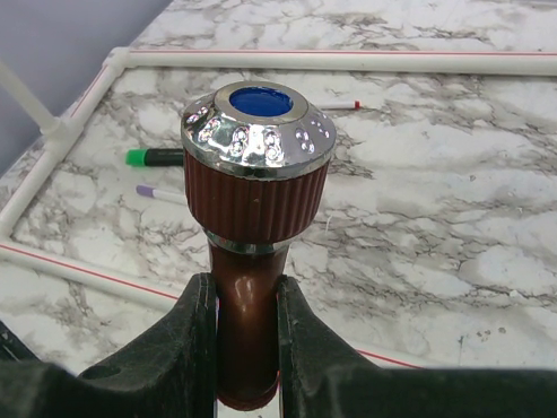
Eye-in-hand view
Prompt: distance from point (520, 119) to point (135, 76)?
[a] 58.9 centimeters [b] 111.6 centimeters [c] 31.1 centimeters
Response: [a] 58.9 centimeters

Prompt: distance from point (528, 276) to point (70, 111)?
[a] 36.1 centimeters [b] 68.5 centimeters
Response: [b] 68.5 centimeters

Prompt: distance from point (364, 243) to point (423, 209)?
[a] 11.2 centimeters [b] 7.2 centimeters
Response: [b] 7.2 centimeters

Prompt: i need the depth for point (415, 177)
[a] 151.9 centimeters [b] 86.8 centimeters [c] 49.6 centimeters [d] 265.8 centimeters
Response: [c] 49.6 centimeters

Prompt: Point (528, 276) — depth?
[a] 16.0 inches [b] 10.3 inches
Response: [a] 16.0 inches

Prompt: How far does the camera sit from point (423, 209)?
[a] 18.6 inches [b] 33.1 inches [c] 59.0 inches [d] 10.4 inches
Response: [a] 18.6 inches

